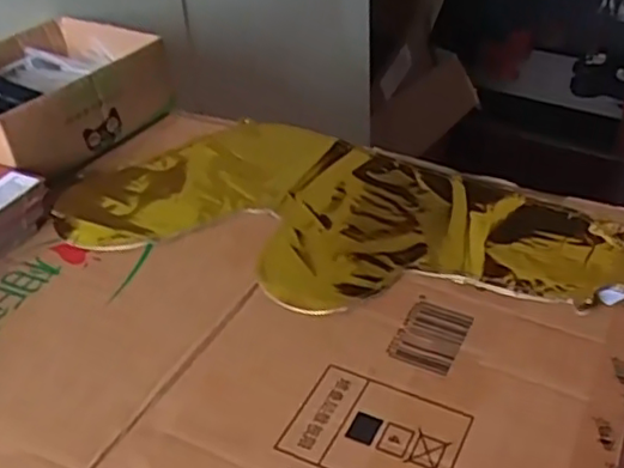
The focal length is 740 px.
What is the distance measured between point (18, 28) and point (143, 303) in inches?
15.30

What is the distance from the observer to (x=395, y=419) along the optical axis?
1.341 ft

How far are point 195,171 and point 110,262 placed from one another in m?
0.120

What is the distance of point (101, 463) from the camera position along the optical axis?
39.4cm

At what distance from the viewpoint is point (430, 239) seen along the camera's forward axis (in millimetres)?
524

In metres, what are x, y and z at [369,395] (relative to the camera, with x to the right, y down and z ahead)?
(0.033, 0.093, 0.422)

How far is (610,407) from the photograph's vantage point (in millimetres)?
410

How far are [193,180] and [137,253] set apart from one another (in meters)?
0.094

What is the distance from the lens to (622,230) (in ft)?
1.758

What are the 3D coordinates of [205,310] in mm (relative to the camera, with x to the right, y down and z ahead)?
(-67, 49, 485)

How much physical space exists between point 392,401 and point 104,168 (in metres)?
0.352

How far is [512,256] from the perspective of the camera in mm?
512

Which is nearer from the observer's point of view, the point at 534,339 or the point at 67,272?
the point at 534,339

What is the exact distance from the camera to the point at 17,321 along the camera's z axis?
492 mm

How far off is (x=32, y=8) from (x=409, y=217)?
45.4 cm

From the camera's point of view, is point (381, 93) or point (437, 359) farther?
point (381, 93)

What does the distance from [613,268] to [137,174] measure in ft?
1.286

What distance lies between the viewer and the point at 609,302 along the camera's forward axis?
19.09 inches

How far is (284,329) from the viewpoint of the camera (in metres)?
0.466

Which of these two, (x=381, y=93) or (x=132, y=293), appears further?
(x=381, y=93)

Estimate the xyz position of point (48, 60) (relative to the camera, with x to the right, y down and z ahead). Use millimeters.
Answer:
(-247, -165, 729)

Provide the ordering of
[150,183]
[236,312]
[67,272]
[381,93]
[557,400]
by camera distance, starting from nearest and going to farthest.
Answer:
[557,400]
[236,312]
[67,272]
[150,183]
[381,93]

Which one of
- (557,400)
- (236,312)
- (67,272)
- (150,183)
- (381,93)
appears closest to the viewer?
(557,400)
